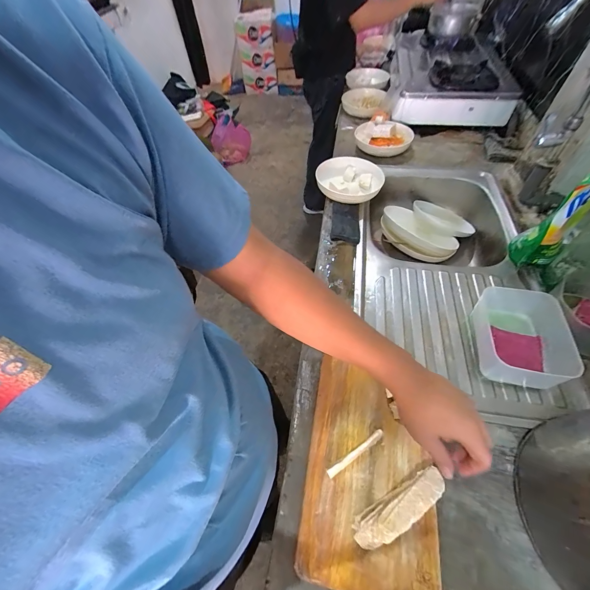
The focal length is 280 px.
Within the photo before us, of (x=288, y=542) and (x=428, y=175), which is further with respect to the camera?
(x=428, y=175)

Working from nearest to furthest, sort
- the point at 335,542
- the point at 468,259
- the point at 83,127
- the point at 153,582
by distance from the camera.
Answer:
1. the point at 83,127
2. the point at 153,582
3. the point at 335,542
4. the point at 468,259

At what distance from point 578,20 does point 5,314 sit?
1.21 meters

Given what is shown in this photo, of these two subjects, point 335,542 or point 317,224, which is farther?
point 317,224

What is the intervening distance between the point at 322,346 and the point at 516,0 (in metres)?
1.83

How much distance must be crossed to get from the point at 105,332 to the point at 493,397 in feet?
1.87

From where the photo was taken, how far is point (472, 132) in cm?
96.9

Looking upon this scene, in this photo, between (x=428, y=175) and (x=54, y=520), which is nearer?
(x=54, y=520)

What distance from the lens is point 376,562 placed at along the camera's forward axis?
0.36 meters

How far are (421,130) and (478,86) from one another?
0.20 m

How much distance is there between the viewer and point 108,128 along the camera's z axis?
16.3 cm

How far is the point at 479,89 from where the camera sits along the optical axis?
3.035 feet

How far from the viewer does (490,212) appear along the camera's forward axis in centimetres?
84.7

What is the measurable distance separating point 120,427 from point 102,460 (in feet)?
0.07

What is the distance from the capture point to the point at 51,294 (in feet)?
0.47

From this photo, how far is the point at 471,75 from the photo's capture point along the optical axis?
3.436 feet

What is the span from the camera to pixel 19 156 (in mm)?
127

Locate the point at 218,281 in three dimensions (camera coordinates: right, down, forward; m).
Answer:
(-0.095, -0.017, 0.352)

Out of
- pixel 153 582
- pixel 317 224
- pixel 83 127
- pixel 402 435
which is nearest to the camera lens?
pixel 83 127

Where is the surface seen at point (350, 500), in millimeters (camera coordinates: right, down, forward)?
(78, 290, 396)

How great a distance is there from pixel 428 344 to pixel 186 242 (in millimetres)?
497

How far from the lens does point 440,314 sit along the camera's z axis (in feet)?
1.98

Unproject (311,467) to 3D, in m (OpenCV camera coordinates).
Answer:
(0.025, 0.259, 0.421)
